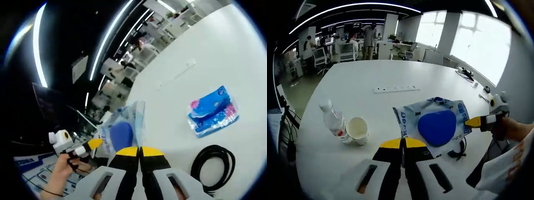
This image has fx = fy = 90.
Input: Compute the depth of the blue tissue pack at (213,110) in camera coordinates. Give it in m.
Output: ~0.156 metres.
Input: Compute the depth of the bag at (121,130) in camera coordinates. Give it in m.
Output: ~0.155 metres.
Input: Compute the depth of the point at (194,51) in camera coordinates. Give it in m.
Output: ~0.338 metres.
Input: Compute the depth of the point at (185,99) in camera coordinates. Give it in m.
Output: ~0.285 metres.
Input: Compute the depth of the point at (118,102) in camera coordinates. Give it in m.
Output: ~4.670 metres.
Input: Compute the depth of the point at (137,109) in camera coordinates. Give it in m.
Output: ~0.123 metres.
